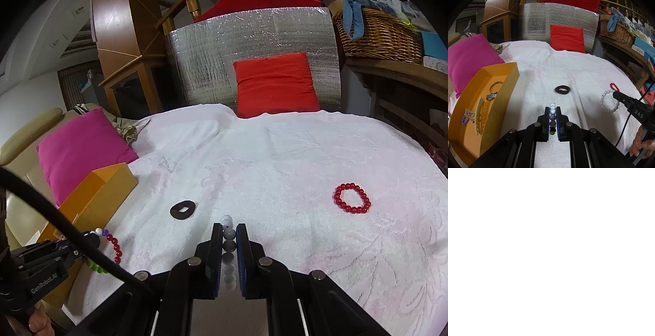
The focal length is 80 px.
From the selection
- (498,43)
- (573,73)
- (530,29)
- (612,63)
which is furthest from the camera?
(530,29)

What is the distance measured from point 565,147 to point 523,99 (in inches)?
6.98

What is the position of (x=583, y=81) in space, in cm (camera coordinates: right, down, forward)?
(13.5, -2.8, 30.8)

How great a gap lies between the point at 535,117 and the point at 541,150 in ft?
0.274

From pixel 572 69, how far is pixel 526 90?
24.2 centimetres

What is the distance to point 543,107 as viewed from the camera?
8.48 inches

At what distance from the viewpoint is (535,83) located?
290 millimetres

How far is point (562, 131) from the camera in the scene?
0.235 ft

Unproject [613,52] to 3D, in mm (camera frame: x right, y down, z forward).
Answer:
(935, -551, 822)

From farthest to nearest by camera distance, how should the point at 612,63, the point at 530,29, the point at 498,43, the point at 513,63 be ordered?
the point at 530,29
the point at 498,43
the point at 612,63
the point at 513,63

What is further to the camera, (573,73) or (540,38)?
(540,38)

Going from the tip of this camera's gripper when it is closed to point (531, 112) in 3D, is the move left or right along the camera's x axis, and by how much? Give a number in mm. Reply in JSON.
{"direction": "left", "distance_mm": 53}

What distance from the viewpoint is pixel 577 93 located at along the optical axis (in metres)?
0.263

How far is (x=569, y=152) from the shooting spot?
0.439ft

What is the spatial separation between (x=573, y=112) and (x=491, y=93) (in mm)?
282

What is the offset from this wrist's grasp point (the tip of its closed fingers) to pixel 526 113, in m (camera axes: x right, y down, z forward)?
(-0.064, 0.032, 0.065)

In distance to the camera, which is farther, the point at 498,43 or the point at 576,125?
the point at 498,43

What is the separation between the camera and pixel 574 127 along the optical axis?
0.071 m

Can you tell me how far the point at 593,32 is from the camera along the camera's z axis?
0.752 m

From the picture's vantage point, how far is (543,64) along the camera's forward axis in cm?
39.8

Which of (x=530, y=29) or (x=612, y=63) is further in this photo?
(x=530, y=29)

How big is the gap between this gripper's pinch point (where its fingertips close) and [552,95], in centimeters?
12.2

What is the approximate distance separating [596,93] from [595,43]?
1065 mm

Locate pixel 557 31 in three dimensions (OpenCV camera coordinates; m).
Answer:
(0.069, -0.668, 0.748)

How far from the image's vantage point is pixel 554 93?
10.30 inches

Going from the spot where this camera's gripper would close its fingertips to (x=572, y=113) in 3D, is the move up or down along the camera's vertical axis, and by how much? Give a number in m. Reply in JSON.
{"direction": "down", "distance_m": 0.032}

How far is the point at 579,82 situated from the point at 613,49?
1.144m
